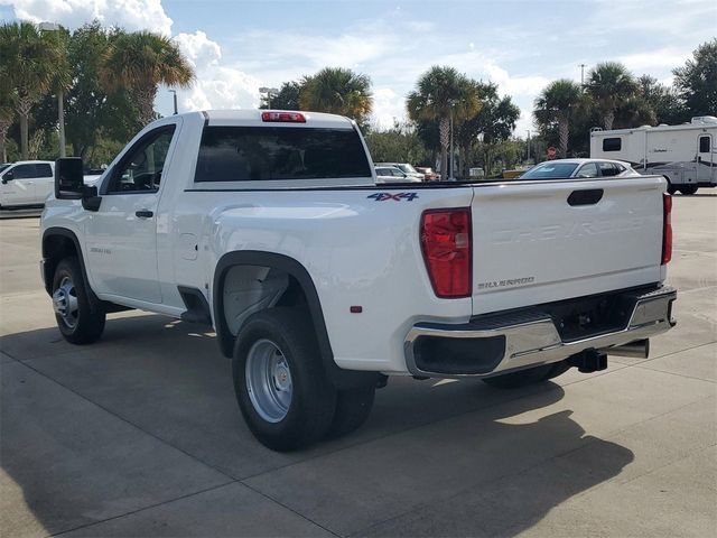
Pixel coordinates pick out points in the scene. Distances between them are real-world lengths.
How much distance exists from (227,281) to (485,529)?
241cm

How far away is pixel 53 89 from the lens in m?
32.2

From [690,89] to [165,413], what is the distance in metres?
57.2

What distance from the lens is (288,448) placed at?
4688mm

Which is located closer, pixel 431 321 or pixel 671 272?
pixel 431 321

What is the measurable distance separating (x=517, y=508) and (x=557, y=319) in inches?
42.2

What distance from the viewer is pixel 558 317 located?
4.39m

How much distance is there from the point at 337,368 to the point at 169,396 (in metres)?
2.15

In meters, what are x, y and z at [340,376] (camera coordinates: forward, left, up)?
(4.36, 0.10, -0.60)

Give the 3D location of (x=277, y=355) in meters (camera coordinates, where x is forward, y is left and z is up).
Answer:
(4.91, 0.51, -0.55)

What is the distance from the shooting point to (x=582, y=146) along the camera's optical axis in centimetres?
5628

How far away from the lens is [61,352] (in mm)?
7371

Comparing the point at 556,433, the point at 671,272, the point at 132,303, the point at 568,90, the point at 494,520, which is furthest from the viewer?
the point at 568,90

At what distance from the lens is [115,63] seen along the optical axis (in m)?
31.0

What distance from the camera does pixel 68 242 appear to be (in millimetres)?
7699

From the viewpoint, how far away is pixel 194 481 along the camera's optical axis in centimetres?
435

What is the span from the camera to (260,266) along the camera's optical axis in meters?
4.74

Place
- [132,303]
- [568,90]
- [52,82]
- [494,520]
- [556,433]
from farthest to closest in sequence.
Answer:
[568,90], [52,82], [132,303], [556,433], [494,520]

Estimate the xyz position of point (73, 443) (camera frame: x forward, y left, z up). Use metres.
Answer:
(4.97, 1.82, -1.11)

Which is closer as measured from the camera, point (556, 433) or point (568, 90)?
point (556, 433)

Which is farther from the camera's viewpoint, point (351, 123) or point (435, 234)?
point (351, 123)

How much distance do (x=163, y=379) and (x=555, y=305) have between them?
3519mm

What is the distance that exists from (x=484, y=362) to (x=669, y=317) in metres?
1.69
